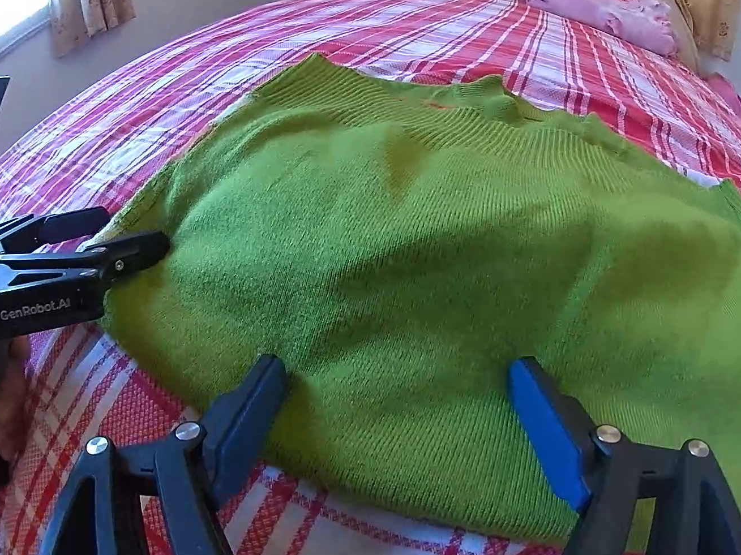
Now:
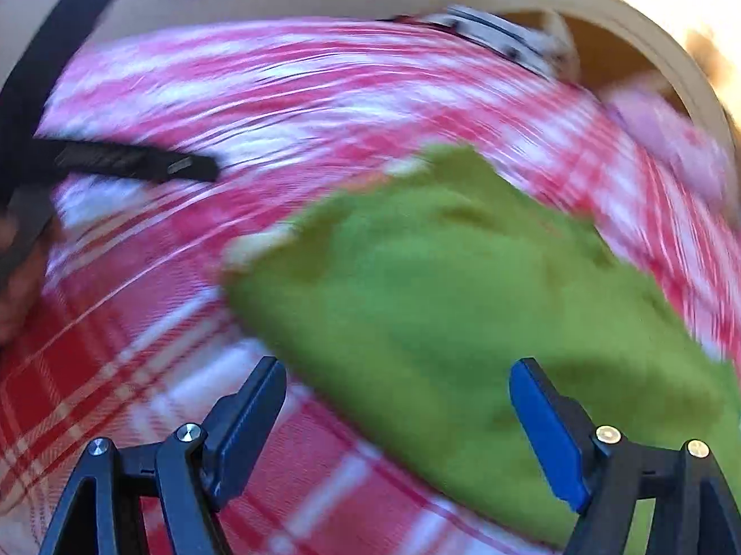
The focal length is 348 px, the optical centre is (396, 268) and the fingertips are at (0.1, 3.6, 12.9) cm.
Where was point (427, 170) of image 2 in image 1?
[256, 101]
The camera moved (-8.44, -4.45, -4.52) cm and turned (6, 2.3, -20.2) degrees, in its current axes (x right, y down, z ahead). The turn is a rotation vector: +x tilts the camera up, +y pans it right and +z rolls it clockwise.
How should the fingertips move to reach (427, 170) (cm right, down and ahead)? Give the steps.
Match in image 1: (256, 101)
Lens distortion: too large to triangulate
Depth by eye ≈ 26.0 cm
Right of the camera ≈ 2.4 cm
Down from the camera ≈ -7.6 cm
From the fingertips = (right, down, depth) − fingertips = (2.4, -7.6, 26.0) − (0.1, 3.6, 12.9) = (2.3, -11.2, 13.1) cm
Would closing now pinch that exact spot? no
